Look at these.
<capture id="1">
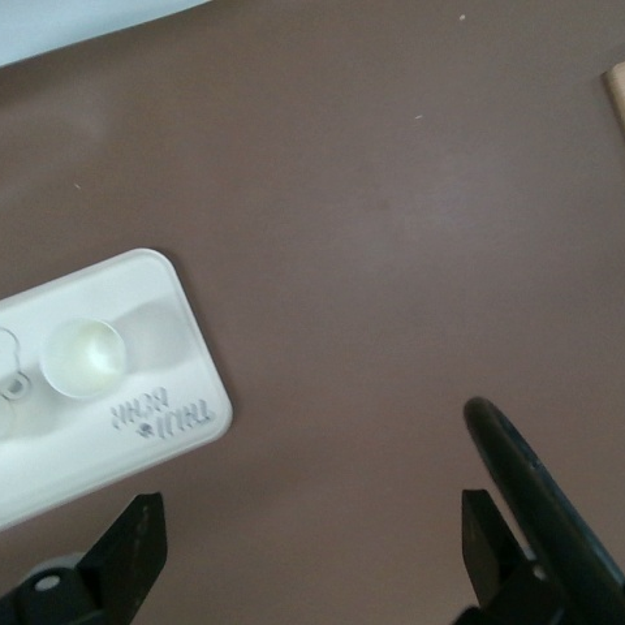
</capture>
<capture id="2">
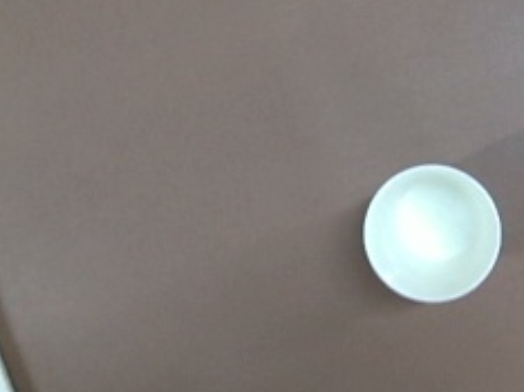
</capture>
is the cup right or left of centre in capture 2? right
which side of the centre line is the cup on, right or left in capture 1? left
